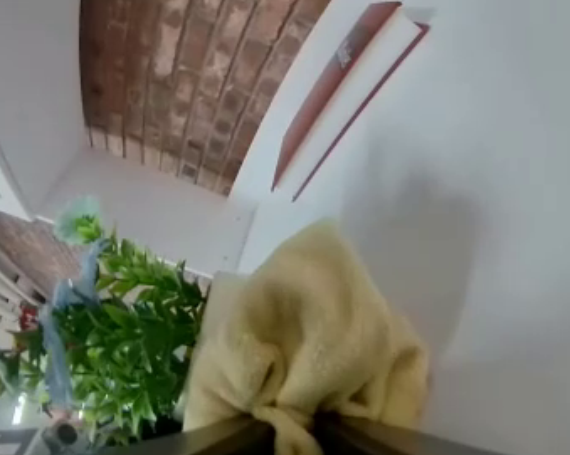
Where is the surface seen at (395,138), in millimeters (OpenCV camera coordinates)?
(83, -70, 187)

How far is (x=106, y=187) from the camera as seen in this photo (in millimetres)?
589

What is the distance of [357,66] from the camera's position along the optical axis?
23.7 cm

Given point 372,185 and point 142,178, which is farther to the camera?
point 142,178

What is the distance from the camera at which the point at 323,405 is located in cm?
8.1

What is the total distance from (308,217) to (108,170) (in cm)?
60.8

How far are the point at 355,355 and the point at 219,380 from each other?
0.06 metres

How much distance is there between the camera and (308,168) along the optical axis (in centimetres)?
32.7

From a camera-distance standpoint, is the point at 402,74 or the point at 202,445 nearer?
the point at 202,445

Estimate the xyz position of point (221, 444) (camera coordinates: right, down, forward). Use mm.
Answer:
(-20, 64, 58)

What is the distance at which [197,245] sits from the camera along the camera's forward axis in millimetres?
613

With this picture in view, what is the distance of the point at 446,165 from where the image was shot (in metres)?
0.13

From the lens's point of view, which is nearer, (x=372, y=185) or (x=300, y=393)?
(x=300, y=393)

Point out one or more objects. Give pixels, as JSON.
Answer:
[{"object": "yellow cloth", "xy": [305, 324]}]

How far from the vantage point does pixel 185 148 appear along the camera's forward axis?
0.70m

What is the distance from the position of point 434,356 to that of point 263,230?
43.7 cm

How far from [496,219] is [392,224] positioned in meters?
0.07

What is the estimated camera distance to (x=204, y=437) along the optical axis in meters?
0.06
